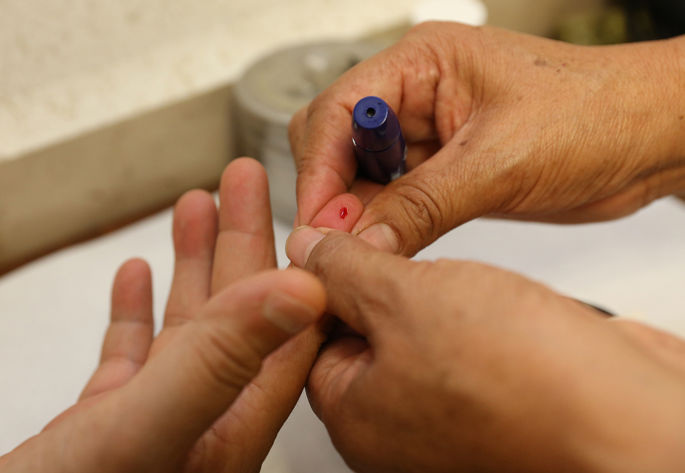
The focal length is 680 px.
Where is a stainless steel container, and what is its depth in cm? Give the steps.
Location: (280, 105)
Edge pixels: (273, 213), (317, 43)
Size in the image = √((317 - 273)² + (213 - 43)²) = 176 px
Real size ≈ 8.9 cm
Distance = focal length · real size / size in the image = 680 · 8.9 / 176 = 34.4 cm
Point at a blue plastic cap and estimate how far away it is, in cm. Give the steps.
Location: (374, 124)
Edge pixels: (366, 97), (382, 150)
Size in the image = √((382 - 366)² + (150 - 97)²) = 55 px
Real size ≈ 1.8 cm
Distance = focal length · real size / size in the image = 680 · 1.8 / 55 = 22.3 cm
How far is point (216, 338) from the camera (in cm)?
17.4
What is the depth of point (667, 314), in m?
0.303
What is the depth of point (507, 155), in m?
0.234
